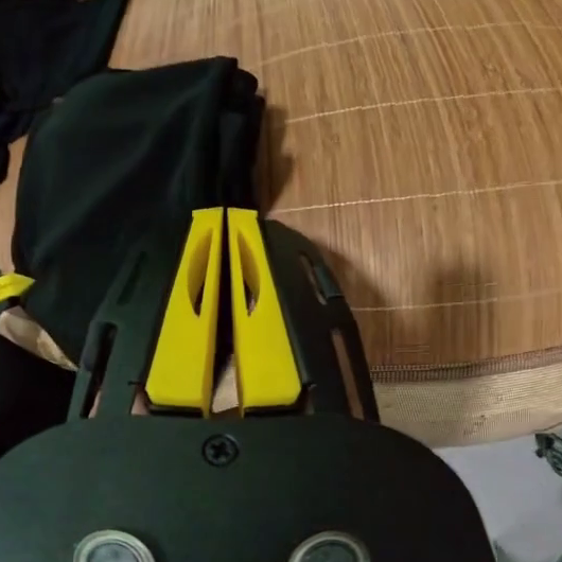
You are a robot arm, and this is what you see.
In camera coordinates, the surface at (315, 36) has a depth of 19 cm.
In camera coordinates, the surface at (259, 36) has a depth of 20 cm.
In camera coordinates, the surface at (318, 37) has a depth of 19 cm.
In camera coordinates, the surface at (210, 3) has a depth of 22 cm.
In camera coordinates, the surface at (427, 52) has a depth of 16 cm.
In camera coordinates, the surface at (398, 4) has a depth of 17 cm.
